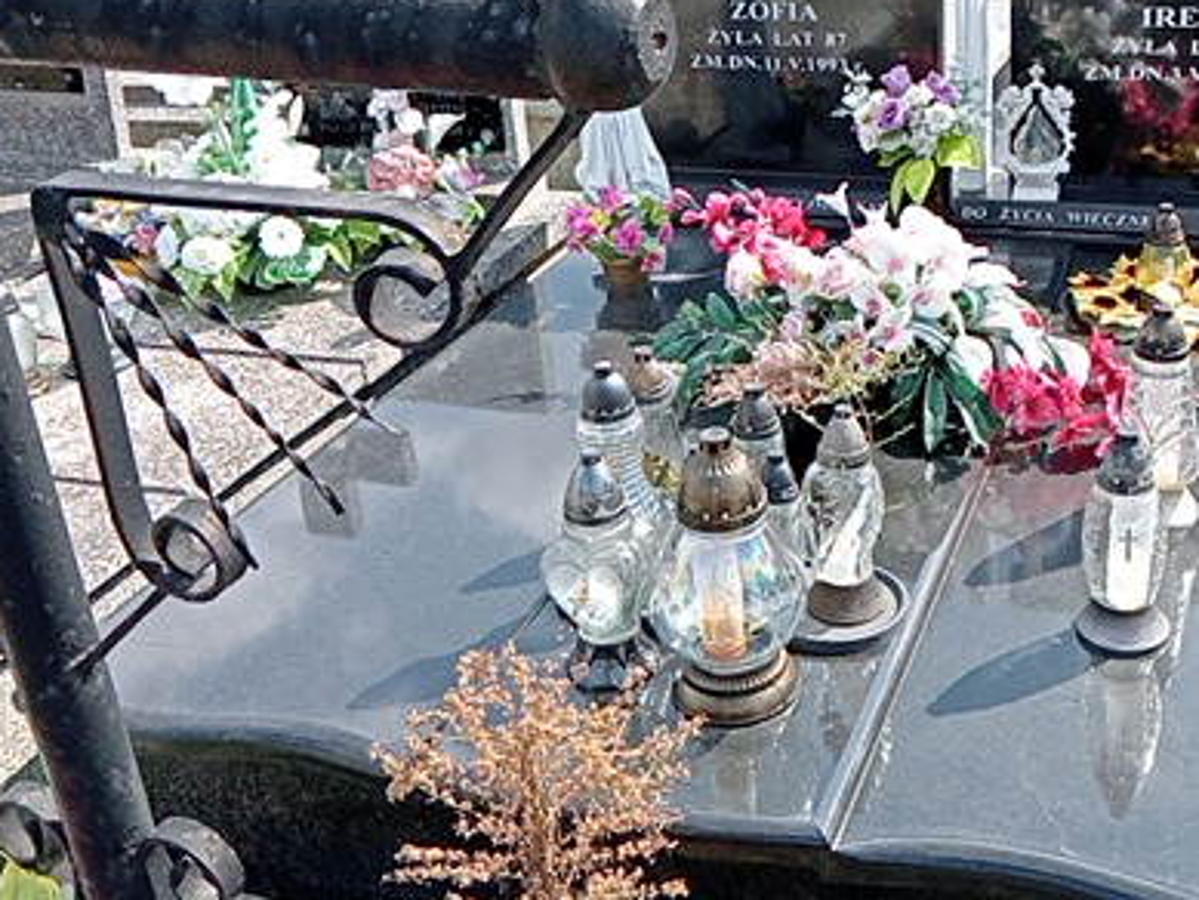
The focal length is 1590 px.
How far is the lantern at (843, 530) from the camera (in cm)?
201.5
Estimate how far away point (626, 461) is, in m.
1.990
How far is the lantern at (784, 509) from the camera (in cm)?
215.9
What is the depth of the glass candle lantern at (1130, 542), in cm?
198.4
